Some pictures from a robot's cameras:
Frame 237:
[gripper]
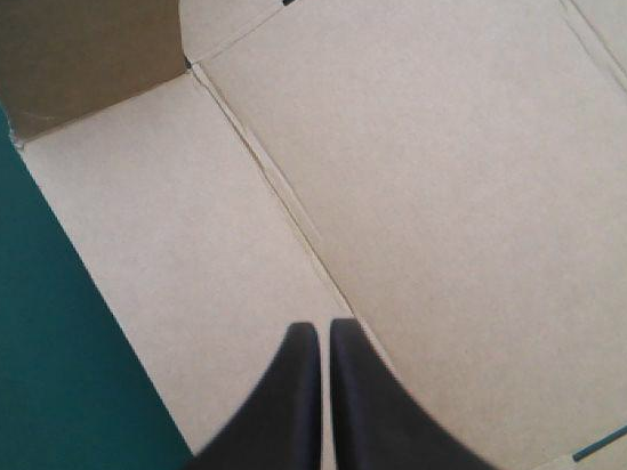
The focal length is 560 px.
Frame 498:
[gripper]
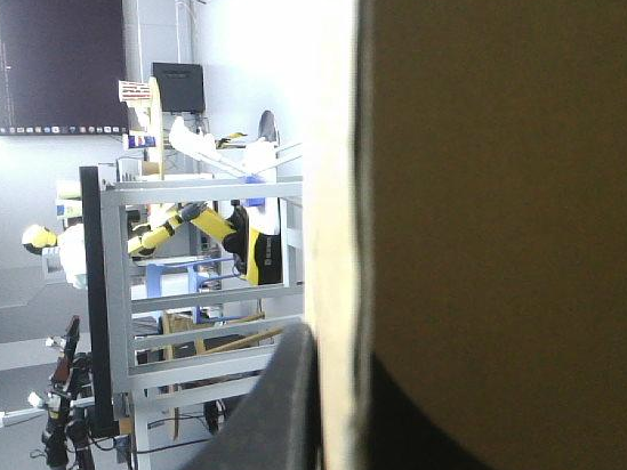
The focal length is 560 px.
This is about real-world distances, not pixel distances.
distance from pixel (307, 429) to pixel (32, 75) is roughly 476.7cm
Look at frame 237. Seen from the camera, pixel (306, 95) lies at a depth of 30.1cm.
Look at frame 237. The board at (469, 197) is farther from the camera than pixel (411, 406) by 20.7cm.
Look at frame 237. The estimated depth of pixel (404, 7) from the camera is 29.1cm.
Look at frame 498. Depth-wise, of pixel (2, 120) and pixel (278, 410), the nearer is pixel (278, 410).
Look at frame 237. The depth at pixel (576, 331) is 28.6cm.
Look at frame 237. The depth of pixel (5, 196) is 32.6cm.
